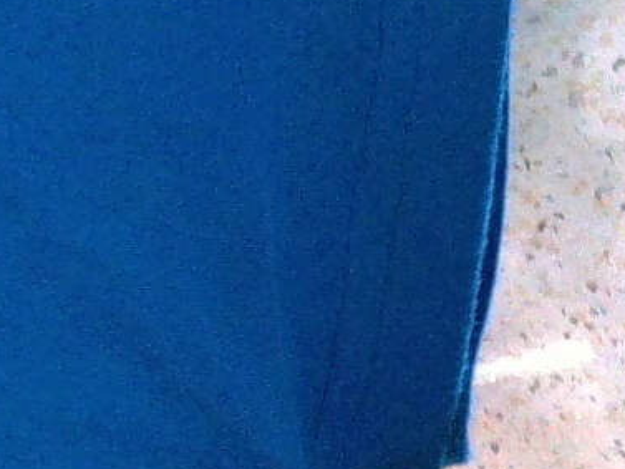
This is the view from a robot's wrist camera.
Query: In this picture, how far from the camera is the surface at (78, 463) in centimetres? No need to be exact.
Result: 21
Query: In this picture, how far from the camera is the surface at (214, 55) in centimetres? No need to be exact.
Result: 16
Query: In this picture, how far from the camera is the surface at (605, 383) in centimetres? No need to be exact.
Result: 17
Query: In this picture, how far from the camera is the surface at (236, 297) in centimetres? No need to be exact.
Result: 17
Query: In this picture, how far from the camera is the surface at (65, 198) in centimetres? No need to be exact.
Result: 18
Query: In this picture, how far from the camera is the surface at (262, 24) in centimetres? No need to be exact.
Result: 15
